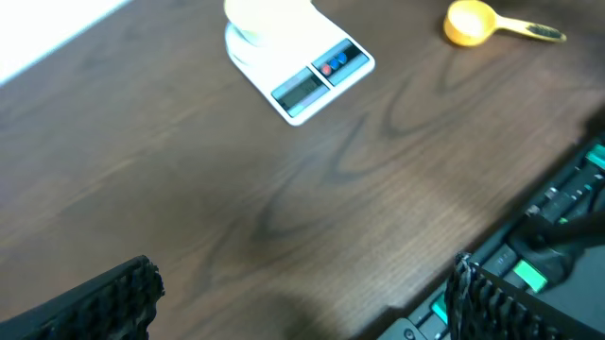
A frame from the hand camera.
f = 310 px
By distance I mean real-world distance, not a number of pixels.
Query: Can you measure the spot at 391,287 to the spot at 14,171? Roughly is fine. Reply in plain English.
Result: Straight line: 59 cm.
Query: Tell me how far into the scene the spot at 391,287 sits, measured from the camera. Roughly is fine. Reply in plain English.
Result: Approximately 33 cm.
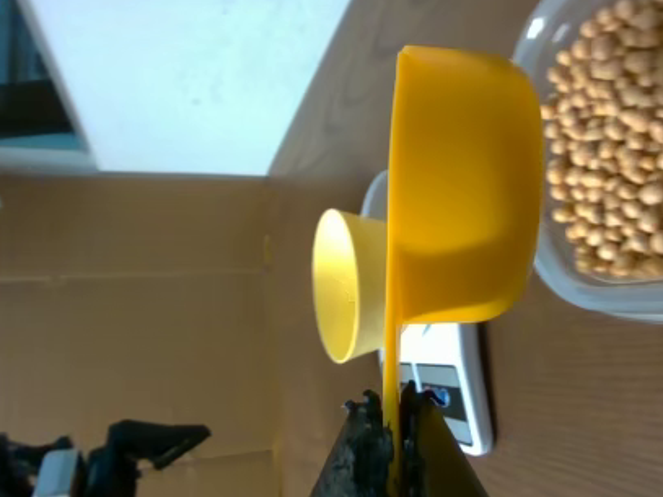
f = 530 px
Query: Can you measure the spot at 662,292 to the spot at 131,483? Roughly is fine. Reply in plain English.
Result: Straight line: 49 cm.
Query: Tell me how far into the scene the spot at 658,38 sits, measured from the camera. Roughly is fine. Reply in plain English.
Result: Approximately 16 cm.
